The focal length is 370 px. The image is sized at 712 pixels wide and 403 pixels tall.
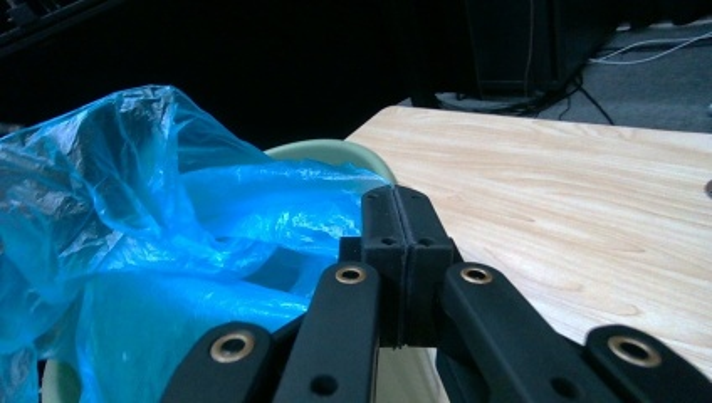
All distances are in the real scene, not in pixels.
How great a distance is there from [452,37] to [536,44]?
32.7 centimetres

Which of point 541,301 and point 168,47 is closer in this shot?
point 541,301

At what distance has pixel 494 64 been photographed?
152.1 cm

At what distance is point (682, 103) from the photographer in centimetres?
127.9

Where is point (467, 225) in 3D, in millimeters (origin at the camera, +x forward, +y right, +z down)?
(425, 132, 27)

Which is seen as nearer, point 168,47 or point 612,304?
point 612,304

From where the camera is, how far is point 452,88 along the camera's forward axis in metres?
1.682

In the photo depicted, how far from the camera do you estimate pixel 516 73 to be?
1506mm

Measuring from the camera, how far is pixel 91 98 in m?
0.948

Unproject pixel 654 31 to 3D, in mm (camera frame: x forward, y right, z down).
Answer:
(1682, 1391, -798)

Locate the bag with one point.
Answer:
(151, 244)

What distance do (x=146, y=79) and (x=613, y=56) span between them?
1918 mm

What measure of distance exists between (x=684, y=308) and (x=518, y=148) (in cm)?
27.0

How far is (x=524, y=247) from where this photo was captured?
372 millimetres

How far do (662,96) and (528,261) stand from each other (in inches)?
57.10

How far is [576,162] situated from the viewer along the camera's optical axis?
0.433 metres

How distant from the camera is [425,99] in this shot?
168.8cm

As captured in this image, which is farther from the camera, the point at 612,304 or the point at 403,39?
the point at 403,39
